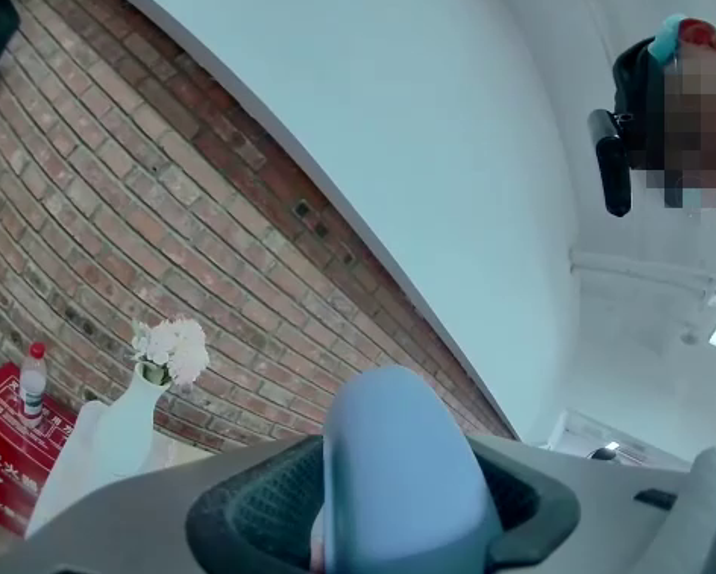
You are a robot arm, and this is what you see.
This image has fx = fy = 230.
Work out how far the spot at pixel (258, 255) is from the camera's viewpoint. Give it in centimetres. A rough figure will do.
63 centimetres
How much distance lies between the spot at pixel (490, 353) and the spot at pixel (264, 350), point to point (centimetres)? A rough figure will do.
106 centimetres
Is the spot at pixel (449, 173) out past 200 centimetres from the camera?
No
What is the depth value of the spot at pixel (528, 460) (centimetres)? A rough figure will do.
6 centimetres
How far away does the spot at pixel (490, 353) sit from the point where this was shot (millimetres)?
1044 millimetres
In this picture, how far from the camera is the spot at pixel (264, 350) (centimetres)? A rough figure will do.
66 centimetres
